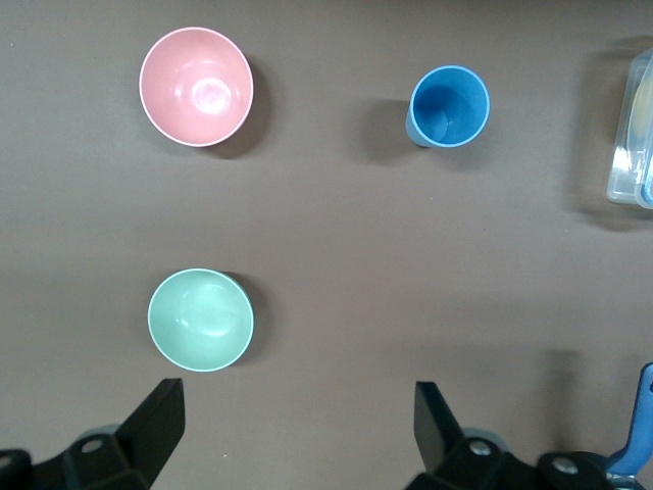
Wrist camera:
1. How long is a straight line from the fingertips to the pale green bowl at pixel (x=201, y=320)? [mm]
418
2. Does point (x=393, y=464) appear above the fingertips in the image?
no
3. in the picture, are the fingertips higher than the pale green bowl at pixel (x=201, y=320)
no
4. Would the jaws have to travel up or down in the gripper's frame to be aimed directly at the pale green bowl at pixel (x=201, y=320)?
down
